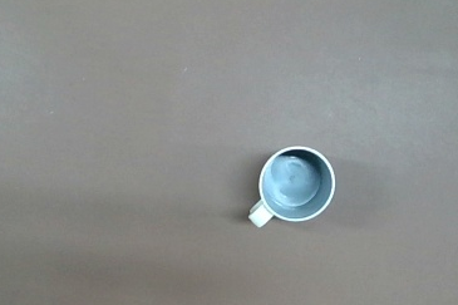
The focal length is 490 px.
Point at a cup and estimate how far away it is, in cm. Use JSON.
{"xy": [296, 178], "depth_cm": 61.9}
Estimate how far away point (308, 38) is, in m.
0.607
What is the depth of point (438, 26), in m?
0.591
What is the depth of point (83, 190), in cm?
65.2
